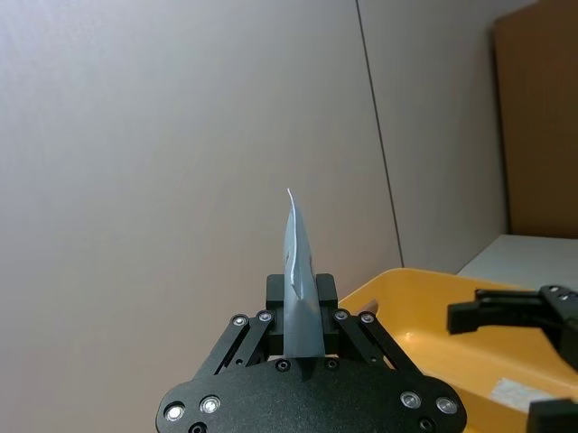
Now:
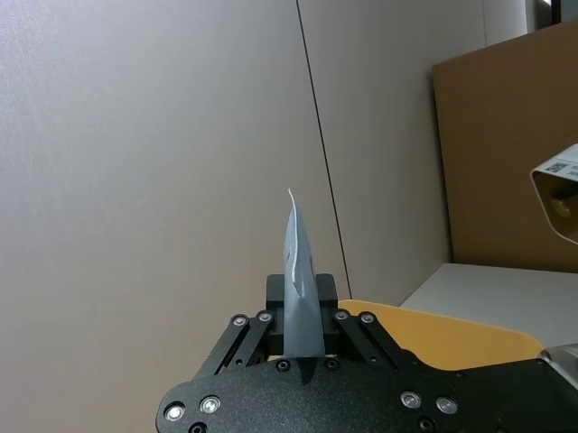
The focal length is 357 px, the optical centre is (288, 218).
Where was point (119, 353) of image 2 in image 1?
[185, 311]
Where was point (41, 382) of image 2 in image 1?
[119, 333]
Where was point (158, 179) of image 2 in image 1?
[216, 146]
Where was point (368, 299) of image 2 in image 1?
[422, 267]
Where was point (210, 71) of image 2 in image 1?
[263, 35]
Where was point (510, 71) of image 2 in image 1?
out of view
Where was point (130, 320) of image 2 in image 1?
[194, 281]
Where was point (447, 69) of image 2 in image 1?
[511, 22]
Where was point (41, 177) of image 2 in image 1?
[111, 143]
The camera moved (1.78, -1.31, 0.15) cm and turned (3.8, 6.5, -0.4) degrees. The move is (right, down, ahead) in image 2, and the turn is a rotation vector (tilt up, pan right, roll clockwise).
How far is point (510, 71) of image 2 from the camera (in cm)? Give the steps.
Same point in image 1: out of view, so can't triangulate
Estimated depth: about 77.1 cm
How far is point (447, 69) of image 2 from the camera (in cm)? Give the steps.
Same point in image 1: (511, 22)
Lens distortion: small
With the camera's turn undone = (511, 22) rotated by (-3.8, -6.5, 0.4) degrees = (453, 63)
Parallax in x = 453 - 447 = 6 px, too small to triangulate
Estimated depth: about 85.5 cm
